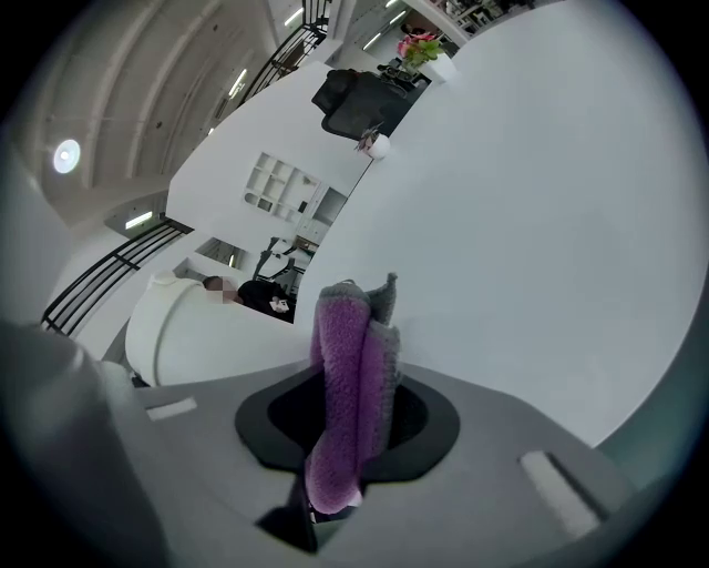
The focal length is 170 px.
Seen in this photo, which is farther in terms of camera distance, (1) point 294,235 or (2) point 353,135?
(1) point 294,235

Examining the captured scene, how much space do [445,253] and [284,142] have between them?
137.70 inches

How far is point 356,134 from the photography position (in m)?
0.868

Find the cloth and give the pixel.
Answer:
(347, 393)

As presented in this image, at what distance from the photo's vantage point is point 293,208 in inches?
119.00

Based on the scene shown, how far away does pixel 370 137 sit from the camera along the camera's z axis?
31.8 centimetres

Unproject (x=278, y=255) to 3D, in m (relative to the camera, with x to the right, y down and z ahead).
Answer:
(-1.188, -0.343, 2.533)

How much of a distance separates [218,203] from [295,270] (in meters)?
2.305

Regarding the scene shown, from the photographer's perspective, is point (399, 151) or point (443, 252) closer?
point (443, 252)

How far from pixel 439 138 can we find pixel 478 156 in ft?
0.375

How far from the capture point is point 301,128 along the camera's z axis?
2318mm

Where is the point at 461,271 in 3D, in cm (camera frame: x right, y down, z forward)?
(8.8, -0.5, 12.3)

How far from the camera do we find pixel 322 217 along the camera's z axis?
3.198 m

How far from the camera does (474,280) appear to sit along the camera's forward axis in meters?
0.110

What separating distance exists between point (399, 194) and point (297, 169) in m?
3.243

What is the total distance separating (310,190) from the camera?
2950mm

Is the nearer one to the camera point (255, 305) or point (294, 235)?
point (255, 305)

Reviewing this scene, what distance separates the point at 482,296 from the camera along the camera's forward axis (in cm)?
10.1
